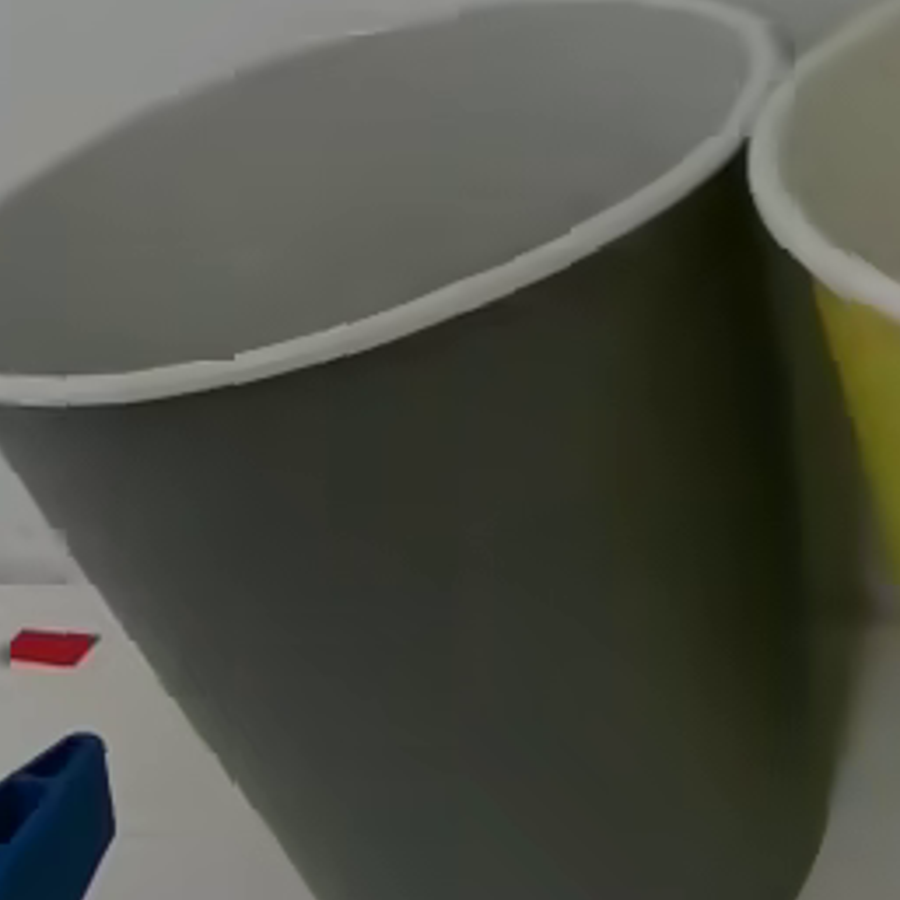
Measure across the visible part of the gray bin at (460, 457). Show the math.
Real size ~ 16.3 cm
Edge pixels: (70, 552), (793, 498)
Size in pixels = sqrt((793 - 70)**2 + (552 - 498)**2) = 725 px
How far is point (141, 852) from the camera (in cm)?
46.4
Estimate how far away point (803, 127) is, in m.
0.272
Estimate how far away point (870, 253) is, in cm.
28.2
